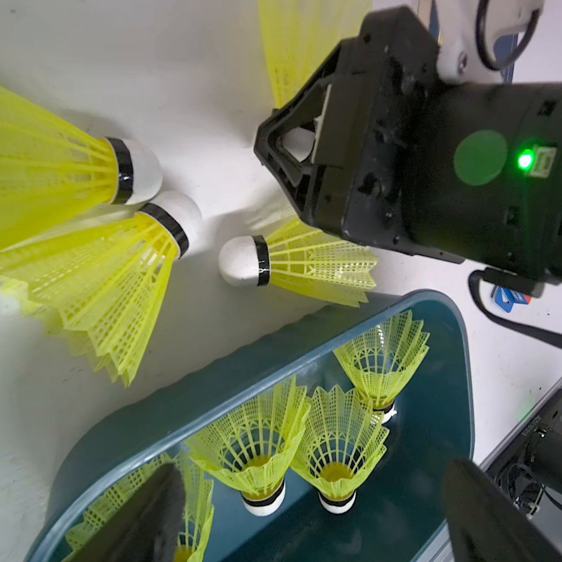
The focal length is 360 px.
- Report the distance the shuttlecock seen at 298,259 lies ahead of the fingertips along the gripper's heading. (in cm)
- 11.1 centimeters
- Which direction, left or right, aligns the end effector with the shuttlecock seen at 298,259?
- Left
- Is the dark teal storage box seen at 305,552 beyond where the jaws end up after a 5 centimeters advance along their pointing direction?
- Yes
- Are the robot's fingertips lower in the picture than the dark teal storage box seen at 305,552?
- No
